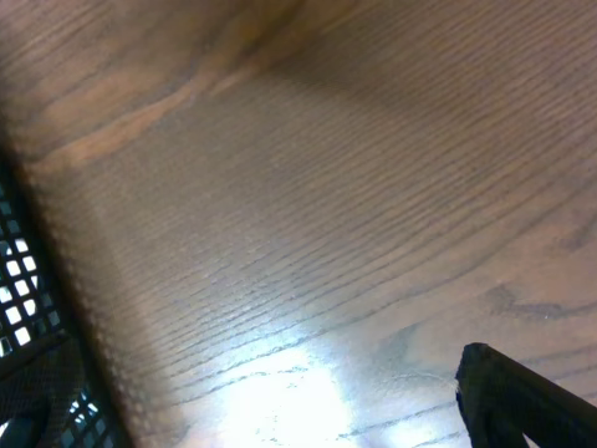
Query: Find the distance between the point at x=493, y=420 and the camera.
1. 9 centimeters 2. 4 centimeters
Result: 1. 9 centimeters
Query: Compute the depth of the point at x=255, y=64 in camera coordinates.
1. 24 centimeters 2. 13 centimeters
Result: 1. 24 centimeters
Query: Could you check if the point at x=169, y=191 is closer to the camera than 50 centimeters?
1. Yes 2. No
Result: 1. Yes
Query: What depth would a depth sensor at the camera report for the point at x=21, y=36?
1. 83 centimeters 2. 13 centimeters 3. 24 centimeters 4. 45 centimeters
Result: 3. 24 centimeters
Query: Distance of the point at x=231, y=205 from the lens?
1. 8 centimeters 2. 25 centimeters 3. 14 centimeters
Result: 2. 25 centimeters
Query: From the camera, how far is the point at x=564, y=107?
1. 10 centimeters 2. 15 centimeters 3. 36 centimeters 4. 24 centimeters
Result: 4. 24 centimeters
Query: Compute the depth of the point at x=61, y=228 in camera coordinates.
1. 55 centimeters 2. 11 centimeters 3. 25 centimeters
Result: 3. 25 centimeters
